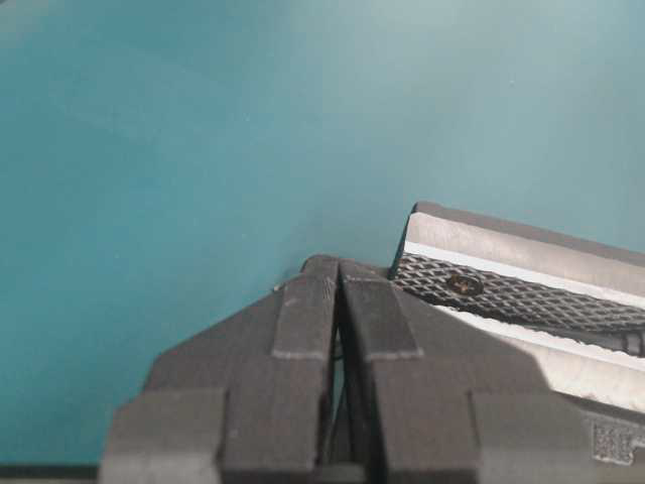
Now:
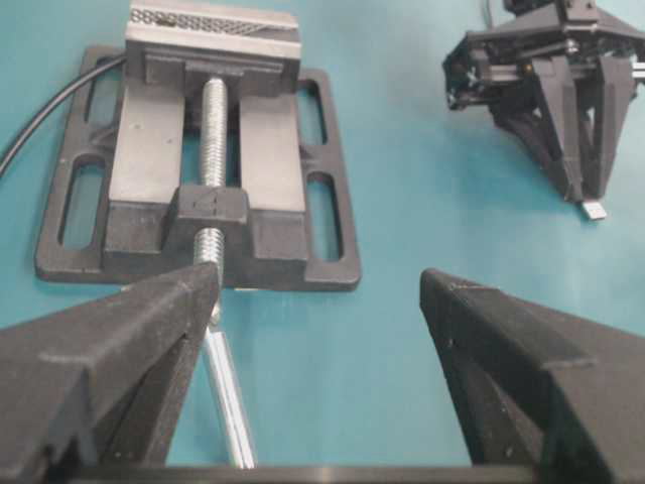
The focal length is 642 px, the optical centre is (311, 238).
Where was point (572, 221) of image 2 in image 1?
out of view
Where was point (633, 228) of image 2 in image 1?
out of view
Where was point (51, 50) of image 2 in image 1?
[242, 260]
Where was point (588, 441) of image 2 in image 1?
on the gripper
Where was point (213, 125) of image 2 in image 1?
out of view
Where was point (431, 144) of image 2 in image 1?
out of view
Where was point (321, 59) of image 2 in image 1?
out of view
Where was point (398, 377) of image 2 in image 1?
out of view
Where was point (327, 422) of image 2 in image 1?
out of view
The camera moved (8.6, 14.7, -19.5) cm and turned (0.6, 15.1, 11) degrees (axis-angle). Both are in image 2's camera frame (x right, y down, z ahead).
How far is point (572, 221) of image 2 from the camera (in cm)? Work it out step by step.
Match in image 1: out of view, so can't triangulate
Depth ~ 42.4 cm
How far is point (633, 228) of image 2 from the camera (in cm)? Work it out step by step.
Match in image 1: out of view, so can't triangulate
Depth ~ 43.2 cm
